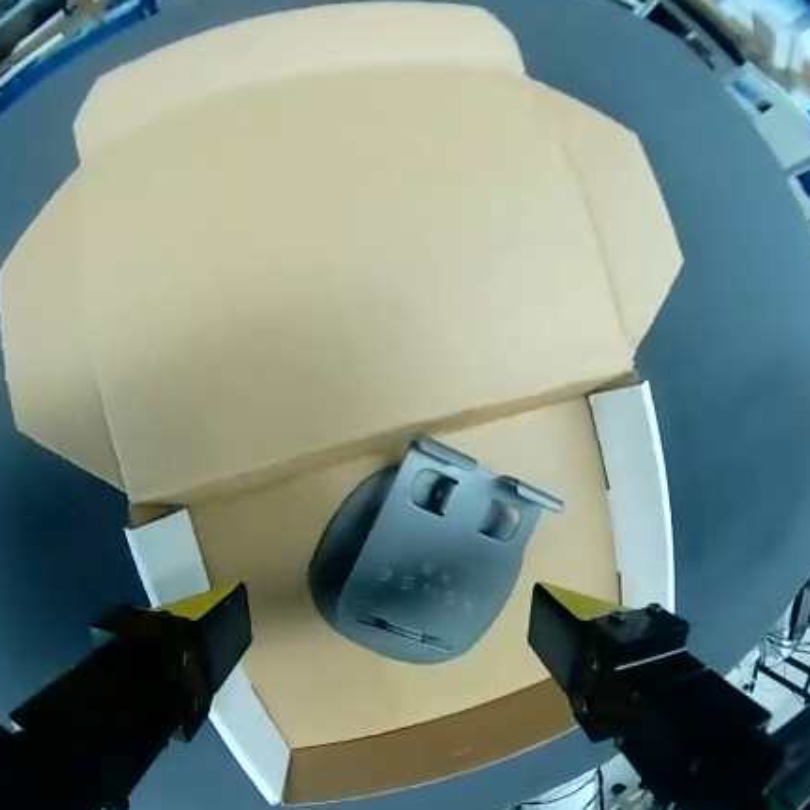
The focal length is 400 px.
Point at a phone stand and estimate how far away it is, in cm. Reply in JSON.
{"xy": [419, 561], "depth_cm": 14.5}
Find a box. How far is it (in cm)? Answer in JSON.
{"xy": [627, 488], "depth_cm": 16.2}
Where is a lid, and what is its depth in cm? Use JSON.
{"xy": [334, 254], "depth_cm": 11.2}
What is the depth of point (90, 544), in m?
0.153
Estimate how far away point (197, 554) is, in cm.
15.2
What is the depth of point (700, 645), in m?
0.189
